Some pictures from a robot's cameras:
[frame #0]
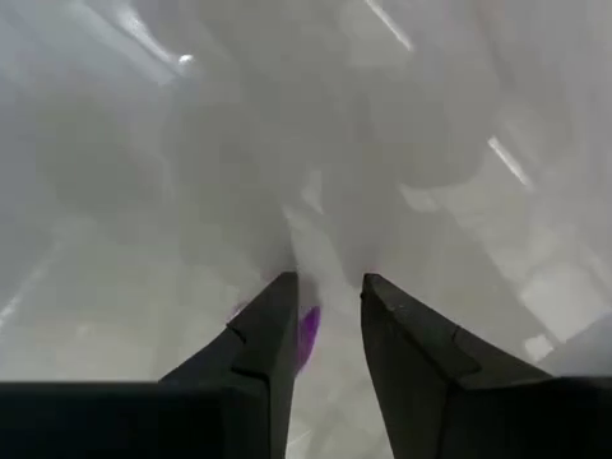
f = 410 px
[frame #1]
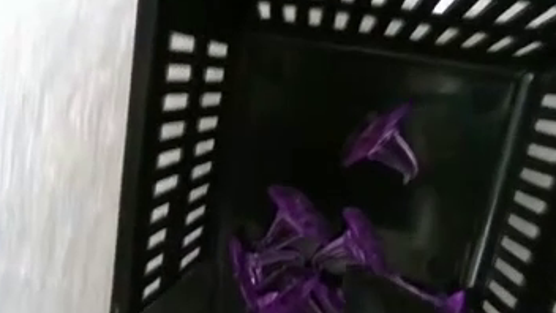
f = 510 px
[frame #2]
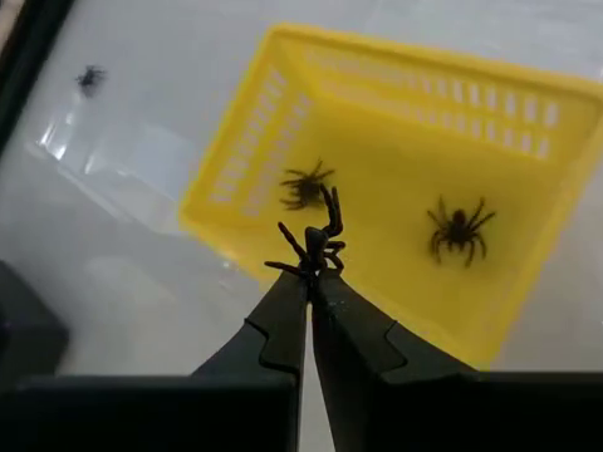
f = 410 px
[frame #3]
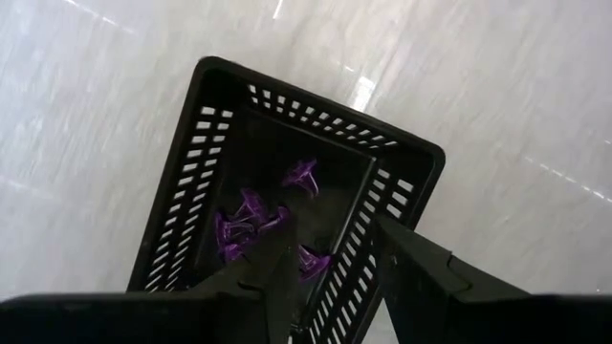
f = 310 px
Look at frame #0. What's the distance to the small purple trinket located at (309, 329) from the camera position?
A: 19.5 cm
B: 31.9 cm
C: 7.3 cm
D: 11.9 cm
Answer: D
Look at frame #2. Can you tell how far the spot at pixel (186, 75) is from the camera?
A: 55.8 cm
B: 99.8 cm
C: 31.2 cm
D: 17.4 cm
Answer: C
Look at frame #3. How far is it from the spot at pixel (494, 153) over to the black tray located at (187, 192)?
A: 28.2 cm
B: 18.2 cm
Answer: B
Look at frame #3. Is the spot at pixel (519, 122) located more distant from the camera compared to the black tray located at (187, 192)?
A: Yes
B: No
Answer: A
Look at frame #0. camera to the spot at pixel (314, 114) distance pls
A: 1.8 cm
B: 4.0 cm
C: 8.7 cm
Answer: C
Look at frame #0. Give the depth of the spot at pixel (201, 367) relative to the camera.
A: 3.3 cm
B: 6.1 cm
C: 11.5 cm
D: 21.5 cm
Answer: B
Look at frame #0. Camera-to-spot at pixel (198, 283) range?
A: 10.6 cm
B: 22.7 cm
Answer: A
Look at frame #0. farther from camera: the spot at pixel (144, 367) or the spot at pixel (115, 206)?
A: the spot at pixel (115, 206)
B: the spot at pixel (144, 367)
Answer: B
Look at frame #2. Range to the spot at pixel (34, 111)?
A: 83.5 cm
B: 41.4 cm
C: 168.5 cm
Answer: B
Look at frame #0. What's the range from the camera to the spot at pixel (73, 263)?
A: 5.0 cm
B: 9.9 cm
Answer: B
